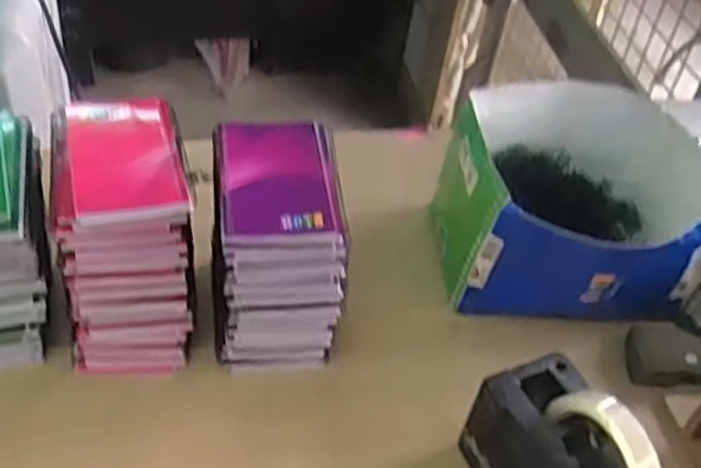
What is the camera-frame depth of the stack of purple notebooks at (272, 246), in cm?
65.1
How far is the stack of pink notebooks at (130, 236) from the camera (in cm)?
64.8
